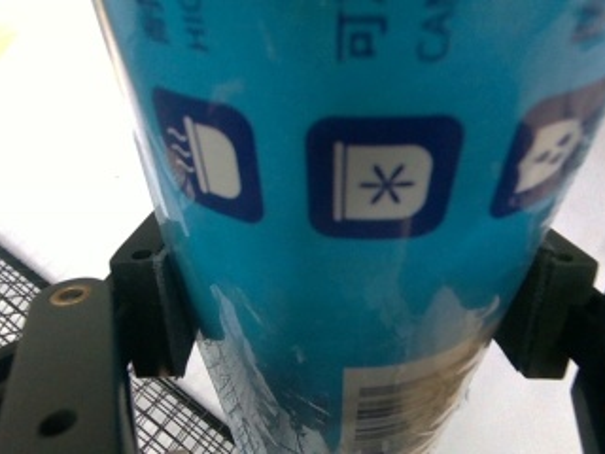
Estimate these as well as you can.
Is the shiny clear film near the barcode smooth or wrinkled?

The clear film looks wrinkled there.

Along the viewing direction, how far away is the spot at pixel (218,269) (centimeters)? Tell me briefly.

6.4 centimeters or so.

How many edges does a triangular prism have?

A triangular prism has nine edges.

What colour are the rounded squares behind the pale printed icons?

Dark blue

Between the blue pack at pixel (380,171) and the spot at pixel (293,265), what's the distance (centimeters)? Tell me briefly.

Straight line: 1.9 centimeters.

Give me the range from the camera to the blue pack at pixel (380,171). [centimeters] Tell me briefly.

Maybe 4.7 centimeters.

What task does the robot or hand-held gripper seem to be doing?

Gripping a wrapped, rounded package

